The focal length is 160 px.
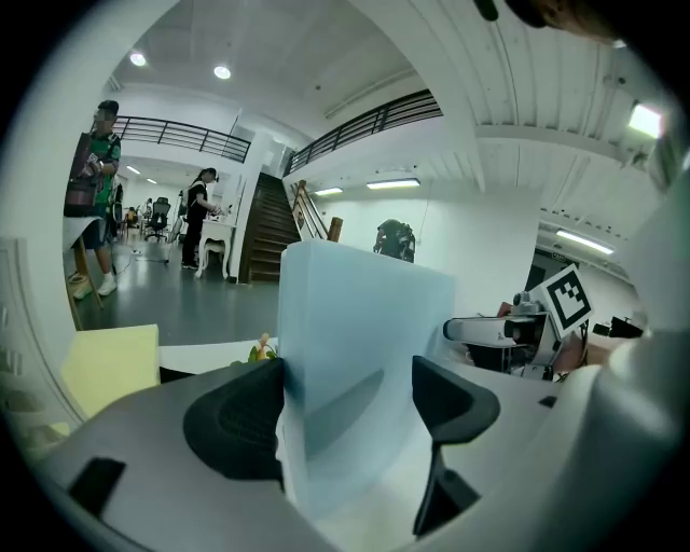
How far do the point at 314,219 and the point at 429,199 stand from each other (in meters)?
2.48

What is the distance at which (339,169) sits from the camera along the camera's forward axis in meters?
3.22

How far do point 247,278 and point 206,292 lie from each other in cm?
61.9

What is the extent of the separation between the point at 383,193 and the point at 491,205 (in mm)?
2303

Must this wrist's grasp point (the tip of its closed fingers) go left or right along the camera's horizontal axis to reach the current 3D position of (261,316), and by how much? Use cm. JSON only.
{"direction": "left", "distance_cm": 83.4}

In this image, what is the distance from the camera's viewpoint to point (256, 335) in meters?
1.14

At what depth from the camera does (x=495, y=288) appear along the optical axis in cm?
197.2

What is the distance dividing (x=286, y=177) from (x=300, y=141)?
7.189 feet

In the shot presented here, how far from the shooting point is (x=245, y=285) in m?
2.01

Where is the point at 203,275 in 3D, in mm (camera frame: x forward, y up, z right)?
(1838, 43, -2014)

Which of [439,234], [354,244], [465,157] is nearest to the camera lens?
[465,157]

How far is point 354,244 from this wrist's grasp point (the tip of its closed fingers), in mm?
4101

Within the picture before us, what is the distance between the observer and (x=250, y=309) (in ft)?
4.85

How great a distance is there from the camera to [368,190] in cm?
388.0

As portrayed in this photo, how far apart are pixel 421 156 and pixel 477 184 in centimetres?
115.9

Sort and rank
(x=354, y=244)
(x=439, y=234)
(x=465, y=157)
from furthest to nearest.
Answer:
(x=354, y=244) → (x=439, y=234) → (x=465, y=157)

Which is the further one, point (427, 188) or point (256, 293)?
point (427, 188)

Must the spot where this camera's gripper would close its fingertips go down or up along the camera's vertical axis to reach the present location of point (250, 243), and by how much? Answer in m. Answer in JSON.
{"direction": "up", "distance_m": 0.523}

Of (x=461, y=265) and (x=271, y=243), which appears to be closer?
(x=461, y=265)

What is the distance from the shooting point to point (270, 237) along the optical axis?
2.94 m

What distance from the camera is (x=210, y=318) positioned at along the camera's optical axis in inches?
44.05

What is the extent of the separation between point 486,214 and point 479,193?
1.302 ft

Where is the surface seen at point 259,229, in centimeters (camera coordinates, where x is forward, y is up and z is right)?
(290.1, 97.3, -173.3)

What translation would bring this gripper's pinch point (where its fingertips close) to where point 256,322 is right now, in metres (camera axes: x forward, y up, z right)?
(1.201, -0.341, -0.820)

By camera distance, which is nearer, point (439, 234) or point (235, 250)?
point (235, 250)

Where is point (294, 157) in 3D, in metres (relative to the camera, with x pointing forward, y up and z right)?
(4.951, 4.367, -1.904)

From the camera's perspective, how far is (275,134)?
15.782ft
